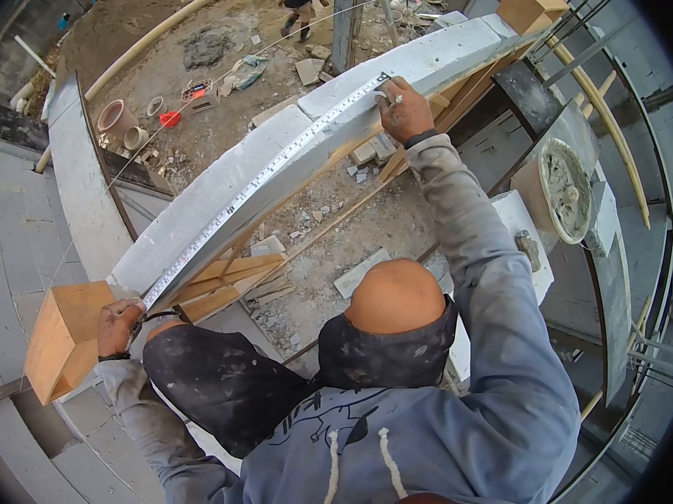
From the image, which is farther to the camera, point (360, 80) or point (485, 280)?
point (360, 80)

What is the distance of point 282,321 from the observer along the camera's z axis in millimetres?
2618

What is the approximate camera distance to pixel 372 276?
0.891ft

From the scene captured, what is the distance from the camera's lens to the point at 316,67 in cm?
260.5

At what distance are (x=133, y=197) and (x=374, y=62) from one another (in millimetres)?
2171

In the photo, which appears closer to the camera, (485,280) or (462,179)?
(485,280)

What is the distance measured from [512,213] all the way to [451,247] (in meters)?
0.380

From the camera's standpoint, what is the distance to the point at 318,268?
8.620ft

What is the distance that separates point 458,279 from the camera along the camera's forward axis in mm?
333

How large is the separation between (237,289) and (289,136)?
1.858 m

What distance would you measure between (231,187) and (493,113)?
1838 millimetres

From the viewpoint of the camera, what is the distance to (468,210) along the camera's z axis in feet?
0.995

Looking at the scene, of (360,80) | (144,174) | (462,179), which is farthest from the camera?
(144,174)

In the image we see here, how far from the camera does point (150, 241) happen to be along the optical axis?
37.7 centimetres

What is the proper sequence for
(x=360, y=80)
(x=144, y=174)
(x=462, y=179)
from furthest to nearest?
(x=144, y=174), (x=360, y=80), (x=462, y=179)

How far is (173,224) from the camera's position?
37.7cm

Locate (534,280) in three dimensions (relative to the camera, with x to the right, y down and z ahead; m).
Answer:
(0.543, 0.081, 0.549)

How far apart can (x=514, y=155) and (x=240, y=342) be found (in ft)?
6.399

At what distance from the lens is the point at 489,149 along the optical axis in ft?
5.480

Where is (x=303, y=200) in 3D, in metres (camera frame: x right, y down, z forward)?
(-0.340, -0.534, 2.661)

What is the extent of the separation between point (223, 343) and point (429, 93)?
2.135ft

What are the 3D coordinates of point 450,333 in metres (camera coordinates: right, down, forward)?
(0.136, 0.096, 0.276)
